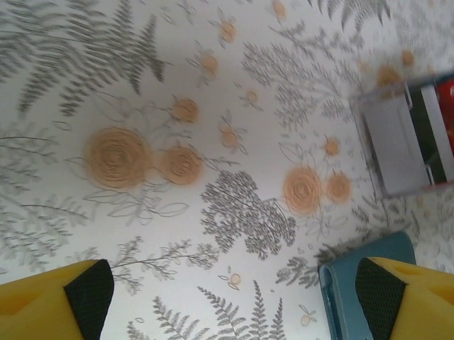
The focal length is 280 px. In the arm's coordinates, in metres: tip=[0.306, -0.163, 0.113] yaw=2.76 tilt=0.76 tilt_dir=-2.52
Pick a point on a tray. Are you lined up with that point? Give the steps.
Tray: pixel (394, 145)
Where the gripper would land, going straight down: (166, 245)
Error right in the picture ≈ 0.201 m
Error up in the picture ≈ 0.081 m
Picture right, in the arm's axes = (cos(yaw), sin(yaw)) = (cos(2.76), sin(2.76)) = (-0.928, 0.372)
Picture up, in the arm's axes = (-sin(yaw), cos(yaw)) = (-0.372, -0.928)
Move = error right × picture right + error up × picture up = 0.201 × (-0.928, 0.372) + 0.081 × (-0.372, -0.928) = (-0.217, 0.000) m
Goal = tip + move = (0.306, -0.163) + (-0.217, 0.000) = (0.089, -0.163) m
Length of the move = √((-0.217)² + 0.000²) = 0.217 m
Lined up (within 0.02 m)? 0.217 ≥ 0.02, so no
